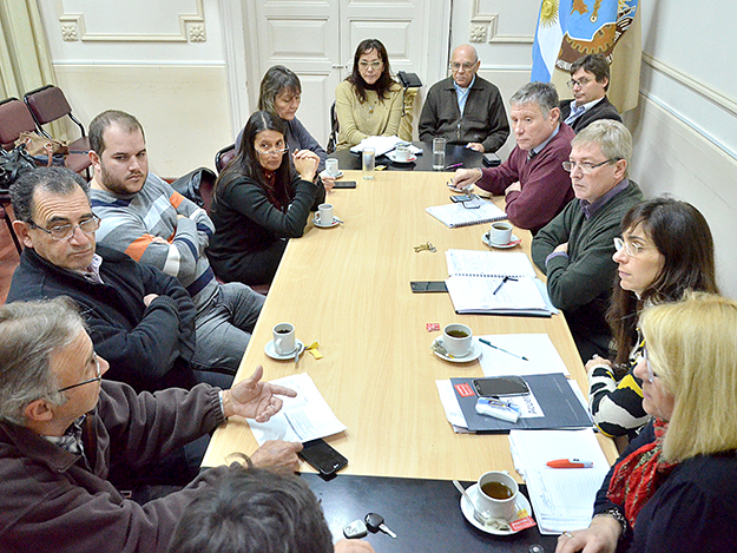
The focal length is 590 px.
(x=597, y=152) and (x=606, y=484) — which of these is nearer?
(x=606, y=484)

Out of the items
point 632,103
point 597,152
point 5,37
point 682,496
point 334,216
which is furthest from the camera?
point 5,37

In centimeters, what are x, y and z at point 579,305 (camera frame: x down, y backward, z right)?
(10, -200, 71)

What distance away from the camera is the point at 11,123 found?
405 centimetres

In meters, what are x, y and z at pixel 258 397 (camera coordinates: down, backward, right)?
(0.31, -1.48, -0.28)

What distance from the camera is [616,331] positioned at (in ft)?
6.13

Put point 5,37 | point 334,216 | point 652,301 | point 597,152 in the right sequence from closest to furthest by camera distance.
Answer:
point 652,301 < point 597,152 < point 334,216 < point 5,37

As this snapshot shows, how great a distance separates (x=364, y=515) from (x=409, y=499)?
10 cm

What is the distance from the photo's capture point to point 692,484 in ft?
3.34

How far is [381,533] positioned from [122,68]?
484 centimetres

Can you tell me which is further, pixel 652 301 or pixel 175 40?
pixel 175 40

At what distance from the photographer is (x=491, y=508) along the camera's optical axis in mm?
1181

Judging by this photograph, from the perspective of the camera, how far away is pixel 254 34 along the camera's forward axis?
4.90 metres

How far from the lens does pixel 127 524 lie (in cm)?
115

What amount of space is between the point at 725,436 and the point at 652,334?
0.21m

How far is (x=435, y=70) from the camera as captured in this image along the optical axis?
15.9ft

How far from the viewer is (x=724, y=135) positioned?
2.58 meters

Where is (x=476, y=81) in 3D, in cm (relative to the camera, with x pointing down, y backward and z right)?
(-139, -421, 77)

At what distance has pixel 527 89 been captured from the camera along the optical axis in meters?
2.74

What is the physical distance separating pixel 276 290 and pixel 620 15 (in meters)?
2.88

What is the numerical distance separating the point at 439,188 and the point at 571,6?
5.55 ft

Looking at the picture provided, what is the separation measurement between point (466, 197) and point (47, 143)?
2.96 meters

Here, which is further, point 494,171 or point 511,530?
point 494,171
